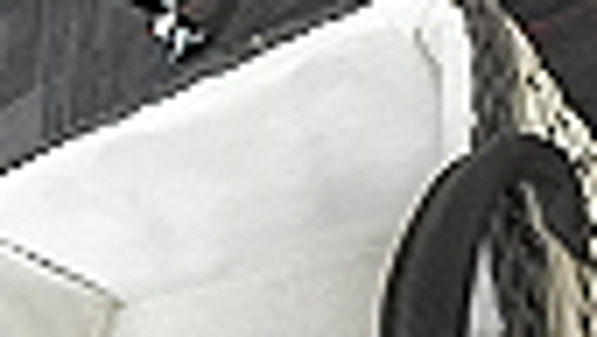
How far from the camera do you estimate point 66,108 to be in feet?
4.327

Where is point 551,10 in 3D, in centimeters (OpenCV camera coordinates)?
(27.8, -17.4, 66.5)

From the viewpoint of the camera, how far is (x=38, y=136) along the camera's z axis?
1.371m

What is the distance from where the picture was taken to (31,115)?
1.414 metres

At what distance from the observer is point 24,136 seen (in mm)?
1415

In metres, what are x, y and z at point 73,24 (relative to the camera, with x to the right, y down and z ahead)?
(-0.516, -0.330, 1.380)

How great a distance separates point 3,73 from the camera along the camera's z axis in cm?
156.6

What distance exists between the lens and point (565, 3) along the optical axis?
657 millimetres

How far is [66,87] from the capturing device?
133.7 cm

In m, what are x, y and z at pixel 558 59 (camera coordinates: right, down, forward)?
(0.277, -0.116, 0.649)

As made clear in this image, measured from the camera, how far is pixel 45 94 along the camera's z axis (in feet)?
4.579

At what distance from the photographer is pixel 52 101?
53.91 inches
